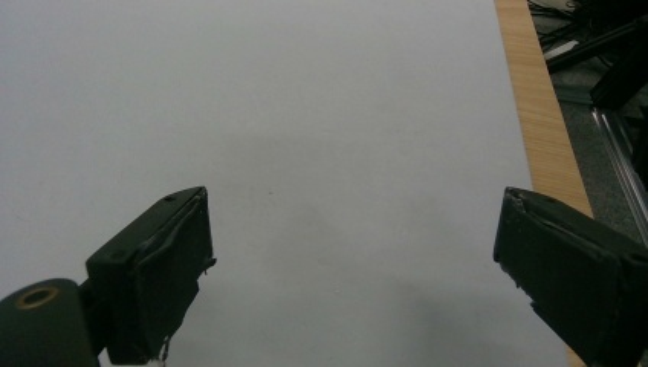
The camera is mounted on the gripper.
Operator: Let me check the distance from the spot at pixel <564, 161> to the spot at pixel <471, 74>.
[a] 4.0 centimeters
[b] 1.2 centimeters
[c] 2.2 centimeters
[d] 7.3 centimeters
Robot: d
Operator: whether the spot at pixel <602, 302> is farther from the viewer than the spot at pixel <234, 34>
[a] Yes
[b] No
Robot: b
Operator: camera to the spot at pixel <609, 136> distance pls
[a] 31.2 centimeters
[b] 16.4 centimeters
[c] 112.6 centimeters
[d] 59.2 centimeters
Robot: c
